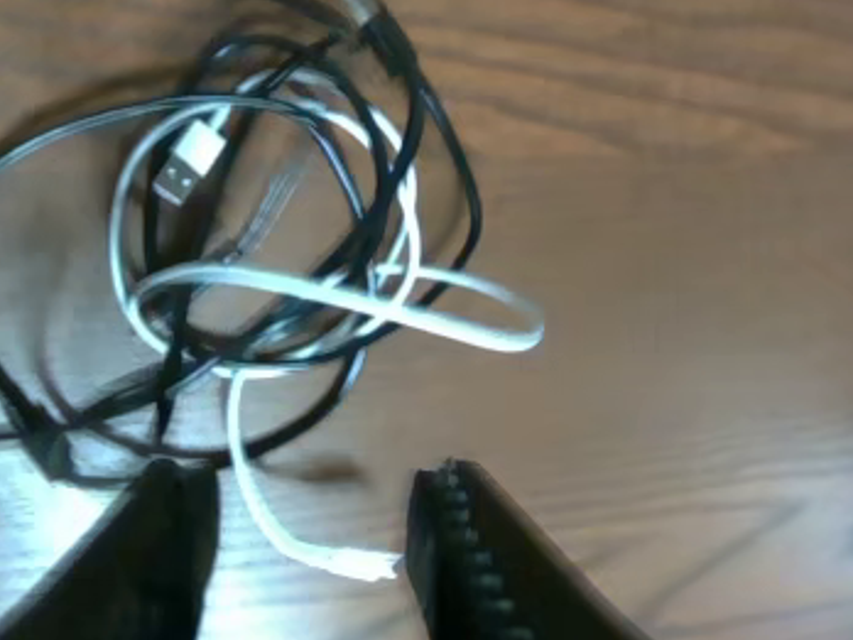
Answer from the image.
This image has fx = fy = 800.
[request] tool tip to the knot seen at (x=290, y=288), distance please
Answer in meters.
[reply] about 0.178 m
